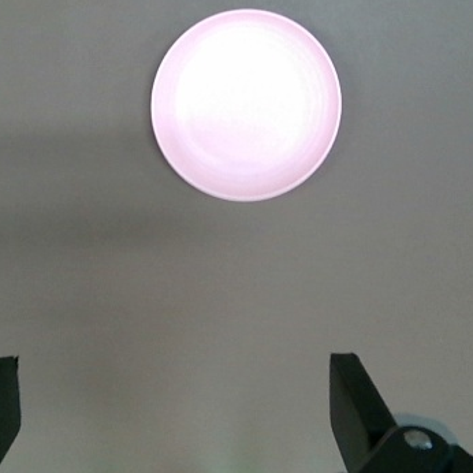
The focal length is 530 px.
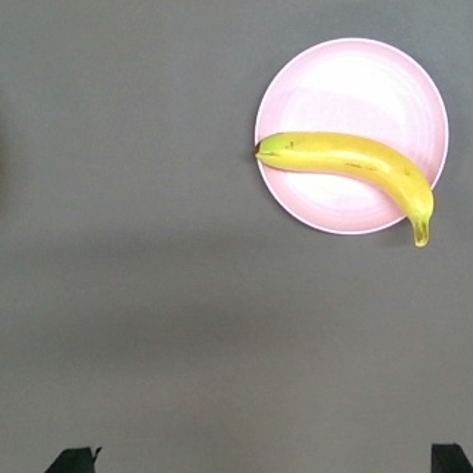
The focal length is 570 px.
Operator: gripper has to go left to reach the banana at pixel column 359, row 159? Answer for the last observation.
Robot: no
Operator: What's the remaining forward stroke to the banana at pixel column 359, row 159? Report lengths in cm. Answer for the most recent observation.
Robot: It's 41.9 cm.
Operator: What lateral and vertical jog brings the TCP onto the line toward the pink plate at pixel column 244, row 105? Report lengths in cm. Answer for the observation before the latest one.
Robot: 5.1 cm right and 8.3 cm up should do it.
